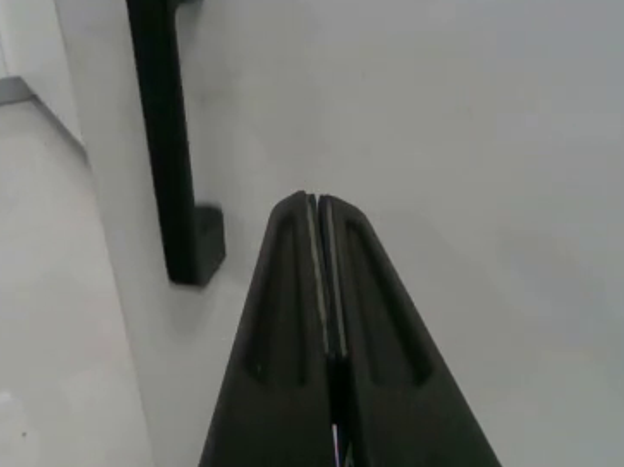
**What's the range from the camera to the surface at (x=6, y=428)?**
Around 0.785m.

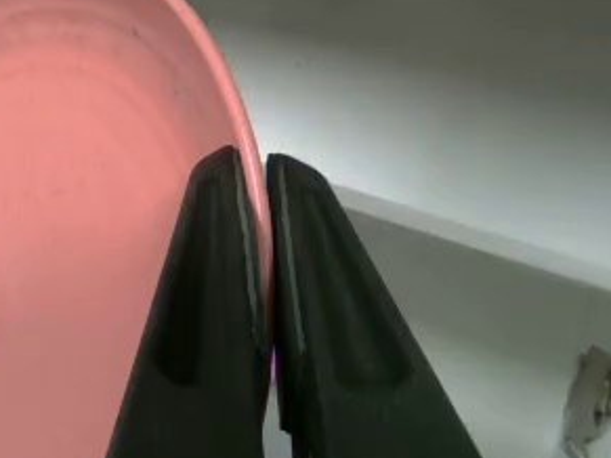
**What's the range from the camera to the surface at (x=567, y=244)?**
Around 0.325m.

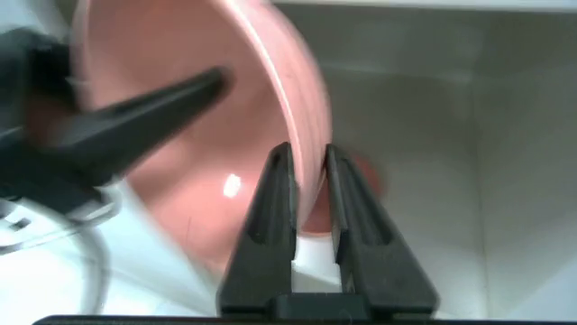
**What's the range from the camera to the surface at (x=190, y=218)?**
Around 0.180m.

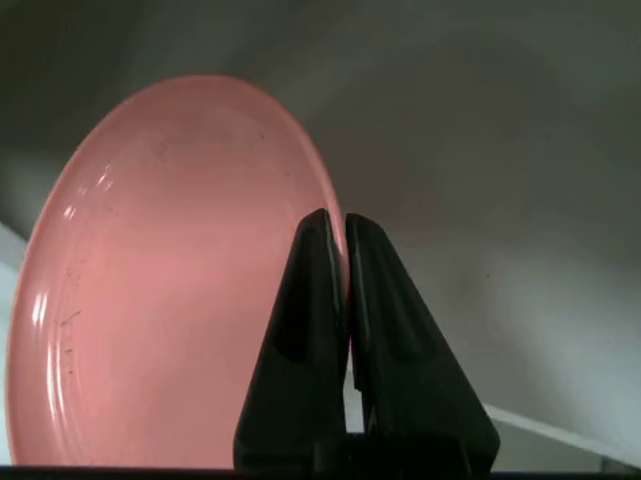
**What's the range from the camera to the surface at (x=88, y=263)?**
Around 0.189m.

